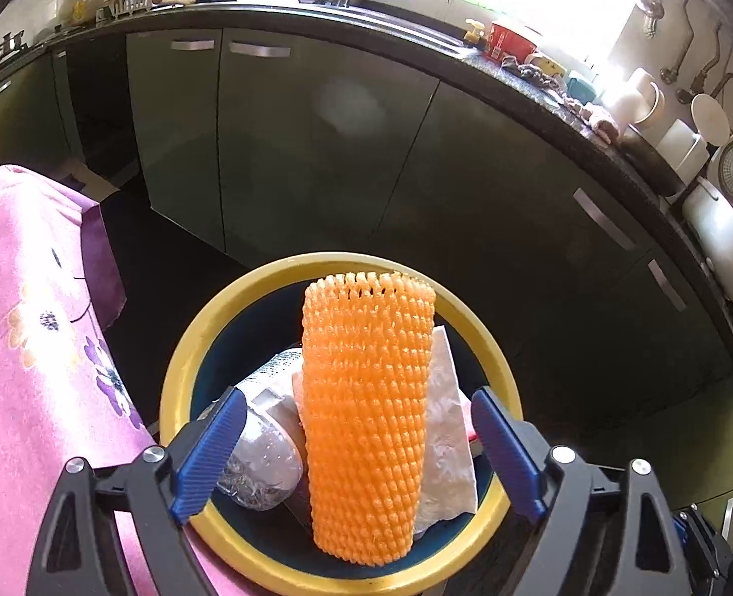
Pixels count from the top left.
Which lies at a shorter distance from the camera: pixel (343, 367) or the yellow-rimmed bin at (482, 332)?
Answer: pixel (343, 367)
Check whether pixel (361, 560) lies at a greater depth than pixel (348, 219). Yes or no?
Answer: no
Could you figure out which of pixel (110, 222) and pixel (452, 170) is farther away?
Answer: pixel (110, 222)
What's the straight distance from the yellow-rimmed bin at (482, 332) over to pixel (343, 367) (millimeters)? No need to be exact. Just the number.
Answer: 135
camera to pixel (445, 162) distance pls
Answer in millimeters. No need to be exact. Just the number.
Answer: 421
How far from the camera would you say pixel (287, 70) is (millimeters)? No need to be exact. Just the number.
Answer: 395
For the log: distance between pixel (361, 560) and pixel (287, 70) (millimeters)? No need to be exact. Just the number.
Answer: 587
